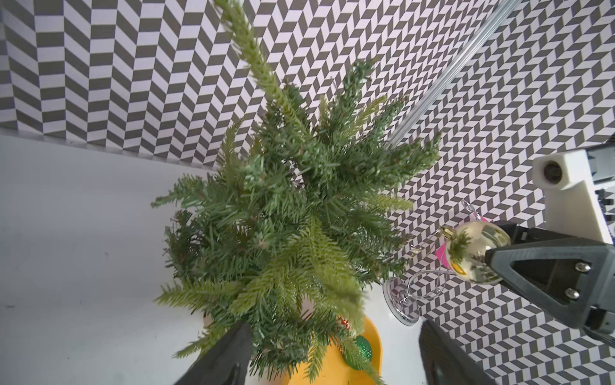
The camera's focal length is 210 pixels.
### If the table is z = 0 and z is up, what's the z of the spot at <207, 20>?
Its height is 285 millimetres.

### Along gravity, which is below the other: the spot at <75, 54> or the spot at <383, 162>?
It's the spot at <75, 54>.

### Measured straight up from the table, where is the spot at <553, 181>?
It's 436 millimetres up.

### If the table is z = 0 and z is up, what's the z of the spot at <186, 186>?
Its height is 259 millimetres.

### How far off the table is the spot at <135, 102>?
It's 103 millimetres up.

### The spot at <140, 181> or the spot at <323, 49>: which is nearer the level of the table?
It's the spot at <140, 181>.

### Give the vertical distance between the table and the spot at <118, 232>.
It's 0 millimetres up.

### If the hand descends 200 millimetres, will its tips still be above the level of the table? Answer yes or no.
Yes.

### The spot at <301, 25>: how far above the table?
It's 370 millimetres up.

